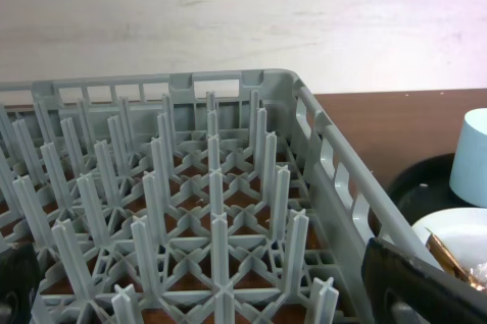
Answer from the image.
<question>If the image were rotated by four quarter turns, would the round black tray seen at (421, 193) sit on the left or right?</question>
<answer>Right</answer>
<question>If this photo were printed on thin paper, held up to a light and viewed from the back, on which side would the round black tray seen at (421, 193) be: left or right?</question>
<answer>Left</answer>
